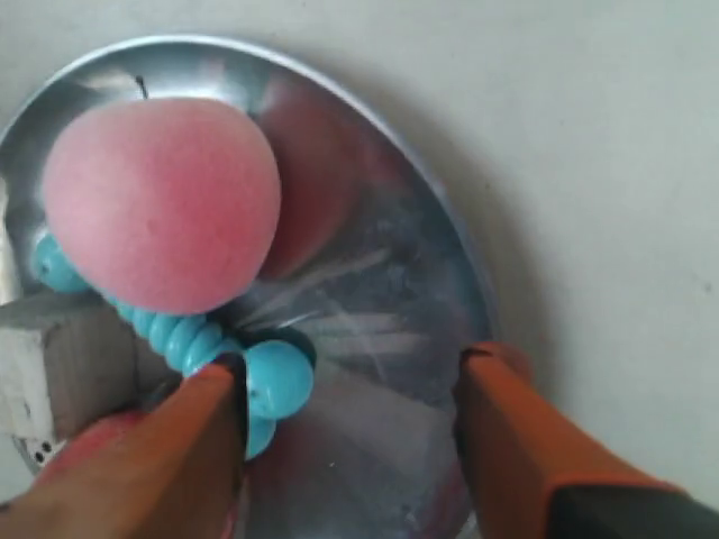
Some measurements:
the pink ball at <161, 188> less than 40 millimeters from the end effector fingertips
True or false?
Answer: False
